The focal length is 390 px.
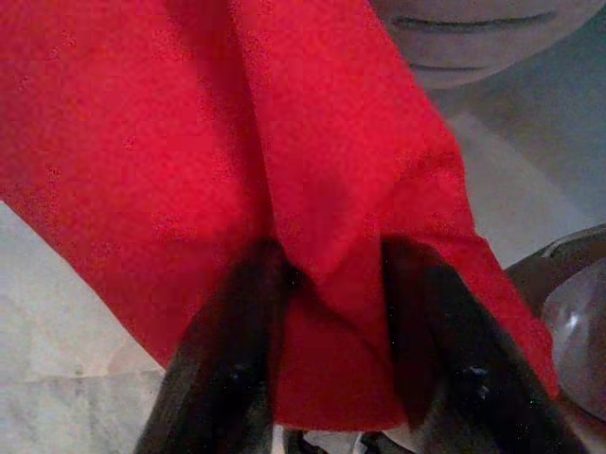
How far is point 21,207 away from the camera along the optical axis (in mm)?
94

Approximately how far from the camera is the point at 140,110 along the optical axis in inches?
3.39

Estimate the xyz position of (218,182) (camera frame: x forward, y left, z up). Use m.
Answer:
(0.090, 0.021, 0.010)

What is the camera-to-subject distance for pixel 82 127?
85 millimetres

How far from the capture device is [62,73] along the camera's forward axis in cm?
8.4

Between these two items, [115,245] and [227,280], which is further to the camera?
[115,245]

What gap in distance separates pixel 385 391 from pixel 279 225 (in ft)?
0.146

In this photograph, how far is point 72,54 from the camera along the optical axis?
8.3 cm

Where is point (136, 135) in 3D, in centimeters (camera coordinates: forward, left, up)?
(8.6, 3.8, 2.0)

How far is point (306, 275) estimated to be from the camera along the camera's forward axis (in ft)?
0.287

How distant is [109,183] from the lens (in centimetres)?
8.7

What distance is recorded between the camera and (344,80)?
76 millimetres

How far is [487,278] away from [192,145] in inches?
3.21

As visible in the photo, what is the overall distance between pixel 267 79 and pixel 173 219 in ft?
0.127

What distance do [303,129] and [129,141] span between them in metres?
0.041

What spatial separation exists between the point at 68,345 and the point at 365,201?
22.47 inches

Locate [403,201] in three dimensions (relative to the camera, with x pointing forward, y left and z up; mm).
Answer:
(91, -23, 5)

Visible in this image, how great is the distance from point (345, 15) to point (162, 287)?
74mm

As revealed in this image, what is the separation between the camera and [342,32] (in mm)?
76
